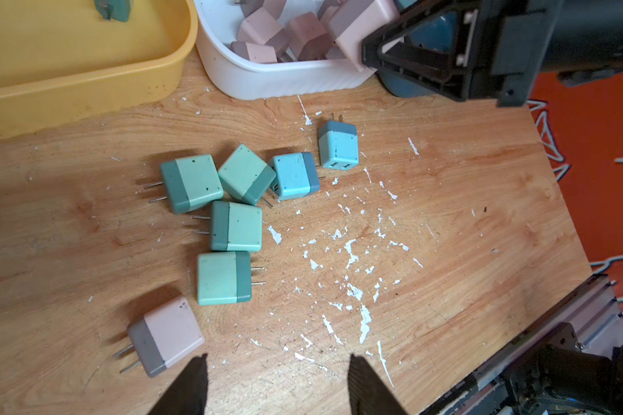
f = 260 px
Out of reach or not: with a 20 inches straight-line reach from the fingertips, is the white tub seen at <246, 80> out of reach? Return a boolean.
false
Taking the white tub seen at <246, 80> as reference, does the yellow tub seen at <13, 68> lie to the right or left of it in the picture?
left
